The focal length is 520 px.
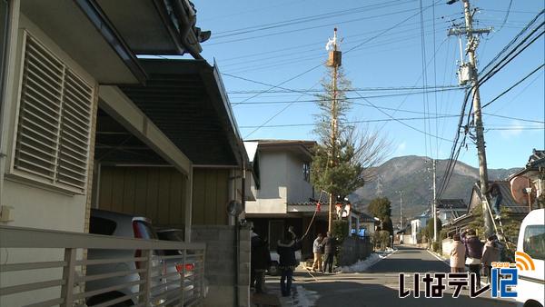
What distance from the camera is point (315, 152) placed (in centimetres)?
2570

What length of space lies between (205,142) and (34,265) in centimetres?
683

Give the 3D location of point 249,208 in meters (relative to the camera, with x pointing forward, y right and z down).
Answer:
(26.98, -1.21, 2.88)

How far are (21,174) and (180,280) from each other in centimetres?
332

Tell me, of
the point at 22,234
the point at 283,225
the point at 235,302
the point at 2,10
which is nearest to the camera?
the point at 22,234

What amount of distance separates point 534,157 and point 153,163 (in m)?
21.9

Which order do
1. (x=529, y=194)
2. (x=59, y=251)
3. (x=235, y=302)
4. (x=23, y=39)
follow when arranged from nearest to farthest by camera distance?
(x=23, y=39) → (x=59, y=251) → (x=235, y=302) → (x=529, y=194)

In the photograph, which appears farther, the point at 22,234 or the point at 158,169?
the point at 158,169

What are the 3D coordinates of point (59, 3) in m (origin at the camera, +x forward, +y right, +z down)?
(3.94, -1.63, -1.15)

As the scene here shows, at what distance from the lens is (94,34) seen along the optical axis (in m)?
4.50

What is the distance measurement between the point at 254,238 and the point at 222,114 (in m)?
6.73

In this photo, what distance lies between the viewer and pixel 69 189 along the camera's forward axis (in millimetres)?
5035

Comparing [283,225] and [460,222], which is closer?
[283,225]

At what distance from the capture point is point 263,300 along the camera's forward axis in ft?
39.8

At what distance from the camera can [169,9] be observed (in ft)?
19.9

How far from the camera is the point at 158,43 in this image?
6793 millimetres

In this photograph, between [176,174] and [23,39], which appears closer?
[23,39]

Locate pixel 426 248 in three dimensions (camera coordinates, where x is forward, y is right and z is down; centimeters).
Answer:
(6681, 1995, 1230)

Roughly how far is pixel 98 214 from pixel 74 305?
352cm

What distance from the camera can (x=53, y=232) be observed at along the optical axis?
3002 mm

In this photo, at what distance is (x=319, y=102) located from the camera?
25625 mm

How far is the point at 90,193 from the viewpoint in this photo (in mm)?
5785

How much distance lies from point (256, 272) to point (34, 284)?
10.6m
